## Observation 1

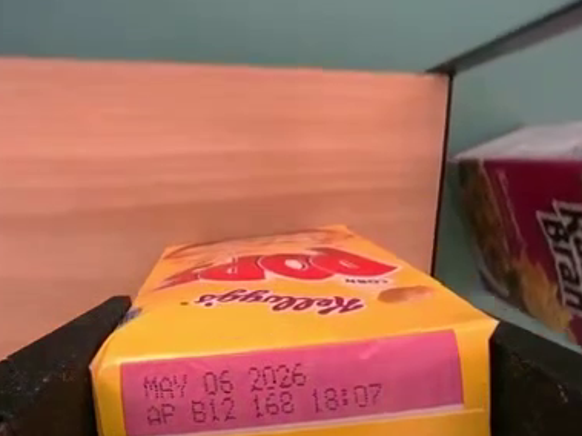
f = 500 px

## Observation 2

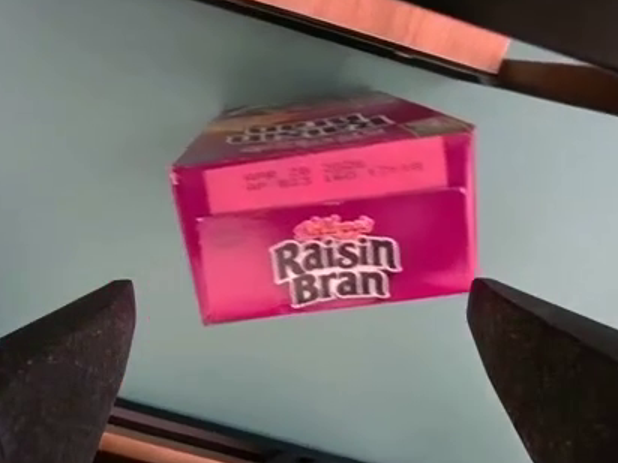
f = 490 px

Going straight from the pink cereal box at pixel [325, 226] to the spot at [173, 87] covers six inches.
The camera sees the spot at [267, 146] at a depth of five inches.
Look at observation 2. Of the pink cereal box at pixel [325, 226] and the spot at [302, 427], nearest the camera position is the pink cereal box at pixel [325, 226].
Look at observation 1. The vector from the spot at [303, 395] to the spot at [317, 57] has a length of eight inches.
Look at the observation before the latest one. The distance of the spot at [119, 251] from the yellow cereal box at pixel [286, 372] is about five inches.
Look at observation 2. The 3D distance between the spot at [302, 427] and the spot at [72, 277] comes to seven inches.
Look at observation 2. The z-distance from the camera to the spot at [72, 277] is ten inches.
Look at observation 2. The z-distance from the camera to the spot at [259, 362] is eleven inches.
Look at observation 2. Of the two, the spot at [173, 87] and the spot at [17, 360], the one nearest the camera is the spot at [17, 360].
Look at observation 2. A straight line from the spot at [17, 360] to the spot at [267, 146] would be three inches long.
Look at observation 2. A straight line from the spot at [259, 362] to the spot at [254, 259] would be seven inches long.
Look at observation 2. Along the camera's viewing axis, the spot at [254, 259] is five inches out.
